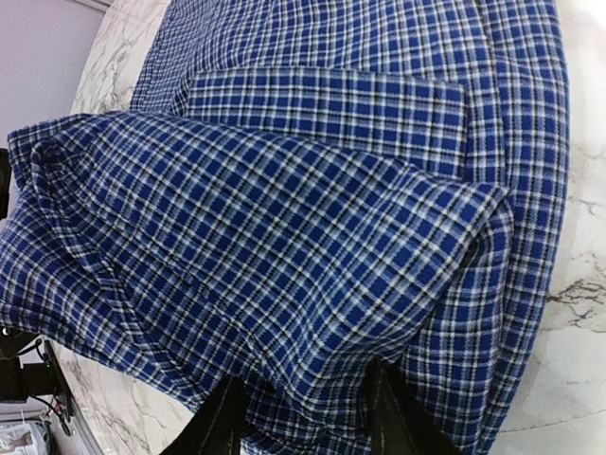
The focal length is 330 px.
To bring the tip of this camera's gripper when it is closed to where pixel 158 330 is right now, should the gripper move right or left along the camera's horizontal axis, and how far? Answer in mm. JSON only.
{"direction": "left", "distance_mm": 49}

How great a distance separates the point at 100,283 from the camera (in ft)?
0.345

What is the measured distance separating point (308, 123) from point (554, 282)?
94 mm

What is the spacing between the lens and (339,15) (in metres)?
0.118

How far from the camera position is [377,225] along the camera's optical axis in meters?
0.084

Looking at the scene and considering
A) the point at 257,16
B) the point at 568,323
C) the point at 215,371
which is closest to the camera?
the point at 568,323

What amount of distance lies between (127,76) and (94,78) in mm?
202

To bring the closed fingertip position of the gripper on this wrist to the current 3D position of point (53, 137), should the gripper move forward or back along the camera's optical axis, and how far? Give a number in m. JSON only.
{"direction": "forward", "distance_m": 0.020}

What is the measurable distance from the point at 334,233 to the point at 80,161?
10.9 centimetres

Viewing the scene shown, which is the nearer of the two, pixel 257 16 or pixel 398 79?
pixel 398 79

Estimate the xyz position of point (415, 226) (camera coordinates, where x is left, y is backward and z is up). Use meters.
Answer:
(-0.029, -0.077, 0.000)

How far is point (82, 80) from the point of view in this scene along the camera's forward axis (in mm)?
508

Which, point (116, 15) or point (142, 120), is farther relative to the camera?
point (116, 15)

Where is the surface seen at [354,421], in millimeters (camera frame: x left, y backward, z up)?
(-18, -88, -61)

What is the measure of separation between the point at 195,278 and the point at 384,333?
0.209ft

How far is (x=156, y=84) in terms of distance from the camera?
224 millimetres

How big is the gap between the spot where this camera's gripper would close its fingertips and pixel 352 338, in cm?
3.1

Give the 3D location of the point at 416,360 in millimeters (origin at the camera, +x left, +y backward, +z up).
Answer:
(-34, -83, -38)

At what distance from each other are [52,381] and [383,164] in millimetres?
638

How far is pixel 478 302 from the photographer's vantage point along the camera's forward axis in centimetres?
7.2

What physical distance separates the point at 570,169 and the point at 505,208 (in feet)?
0.111

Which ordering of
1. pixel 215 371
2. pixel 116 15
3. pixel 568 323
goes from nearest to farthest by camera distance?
1. pixel 568 323
2. pixel 215 371
3. pixel 116 15

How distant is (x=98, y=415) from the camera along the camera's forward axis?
289 millimetres

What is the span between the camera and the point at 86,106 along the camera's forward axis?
43.0 cm

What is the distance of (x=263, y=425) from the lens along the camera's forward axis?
9.2 centimetres

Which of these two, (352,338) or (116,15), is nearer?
(352,338)

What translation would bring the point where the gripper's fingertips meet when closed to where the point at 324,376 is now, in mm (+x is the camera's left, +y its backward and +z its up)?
(-7, 12, 11)
